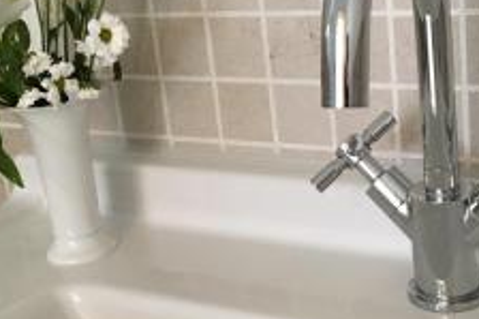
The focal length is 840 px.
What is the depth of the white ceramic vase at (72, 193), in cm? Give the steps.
Edges: (54, 106), (81, 265)
Real span ≈ 14.4 cm
Span in the image = √((81 - 54)² + (265 - 106)²) = 161 px
Distance from the camera = focal length × real span / span in the image = 840 × 14.4 / 161 = 75.1 cm
